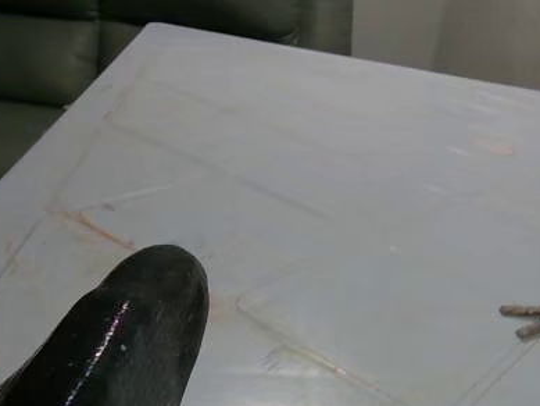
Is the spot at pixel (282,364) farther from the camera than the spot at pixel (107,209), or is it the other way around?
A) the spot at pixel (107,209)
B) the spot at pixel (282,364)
A)
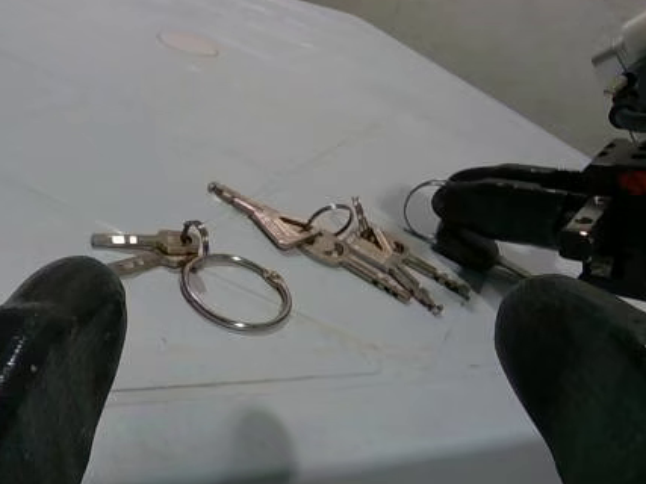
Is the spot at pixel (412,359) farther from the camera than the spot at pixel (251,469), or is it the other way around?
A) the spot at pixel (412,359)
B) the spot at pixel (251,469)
A)
